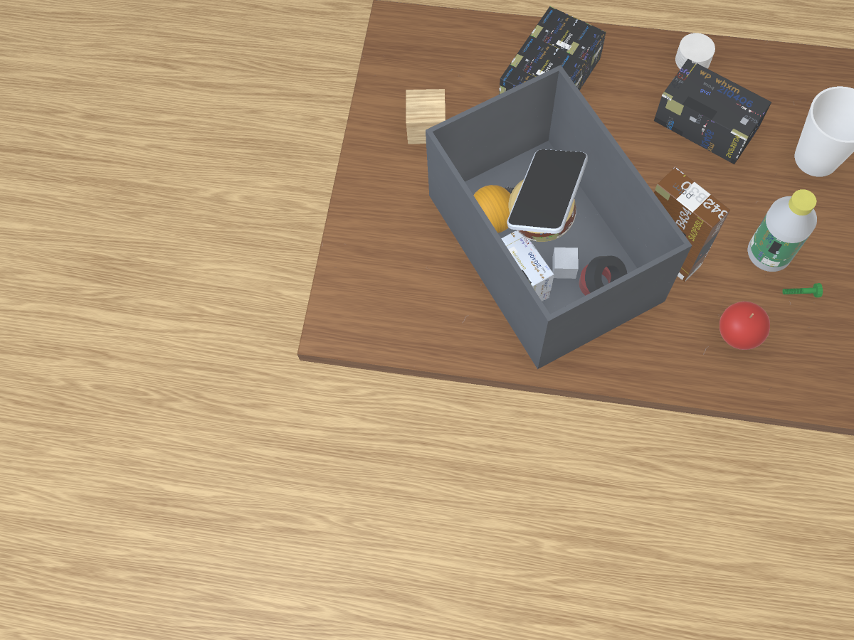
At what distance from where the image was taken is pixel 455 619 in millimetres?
2097

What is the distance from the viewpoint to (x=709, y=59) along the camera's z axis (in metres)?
1.45

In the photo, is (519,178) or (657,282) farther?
(519,178)

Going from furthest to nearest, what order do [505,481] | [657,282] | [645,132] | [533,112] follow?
[505,481] > [645,132] > [533,112] > [657,282]

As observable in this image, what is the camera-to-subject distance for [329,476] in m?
2.22

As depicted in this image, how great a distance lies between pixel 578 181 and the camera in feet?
4.08

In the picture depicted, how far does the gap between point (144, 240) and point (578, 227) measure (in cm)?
141.8

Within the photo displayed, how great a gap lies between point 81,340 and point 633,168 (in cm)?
159.1

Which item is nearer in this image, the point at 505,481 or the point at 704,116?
the point at 704,116

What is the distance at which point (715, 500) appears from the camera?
7.130 ft

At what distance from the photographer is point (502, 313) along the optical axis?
1.34 metres

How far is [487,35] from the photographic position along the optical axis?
1511 mm

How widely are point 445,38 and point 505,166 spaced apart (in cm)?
24.3

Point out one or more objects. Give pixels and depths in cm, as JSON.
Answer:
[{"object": "bottle", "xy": [783, 231], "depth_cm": 125.4}, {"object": "bolt", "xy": [813, 290], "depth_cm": 132.2}]

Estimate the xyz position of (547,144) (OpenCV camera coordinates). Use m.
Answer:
(0.175, -0.255, 1.432)

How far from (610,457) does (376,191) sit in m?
1.06

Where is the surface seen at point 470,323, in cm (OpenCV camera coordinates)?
(5.9, 0.4, 133.4)

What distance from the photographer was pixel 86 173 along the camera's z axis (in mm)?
2538
